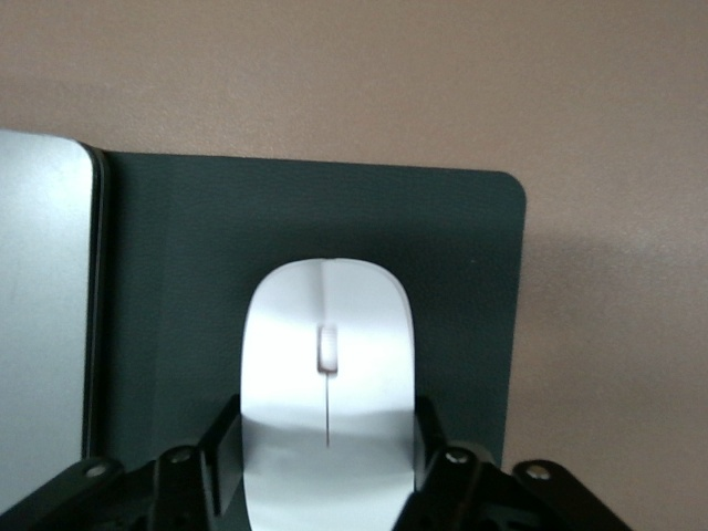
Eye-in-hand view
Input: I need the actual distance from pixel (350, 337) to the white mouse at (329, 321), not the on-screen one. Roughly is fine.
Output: Around 9mm.
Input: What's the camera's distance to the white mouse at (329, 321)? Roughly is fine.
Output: It's roughly 146mm from the lens.
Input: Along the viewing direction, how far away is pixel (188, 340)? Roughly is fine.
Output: It's 156mm away.
